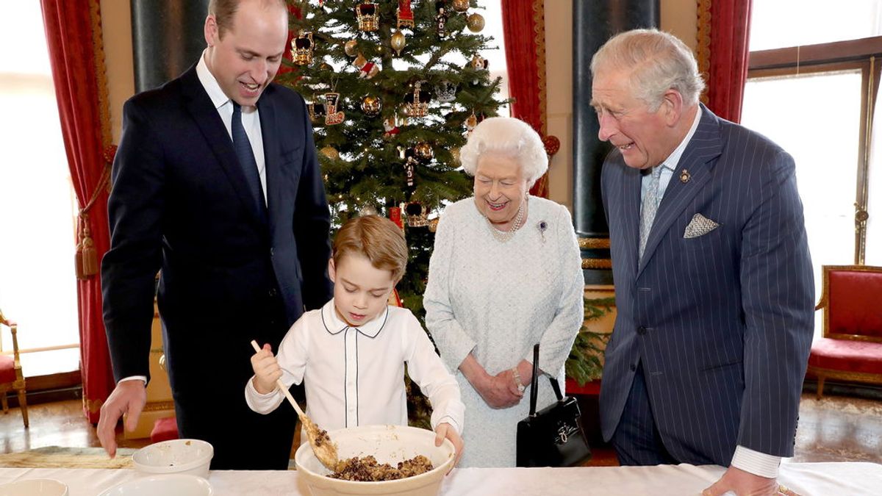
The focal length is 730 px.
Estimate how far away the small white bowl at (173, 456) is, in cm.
151.4
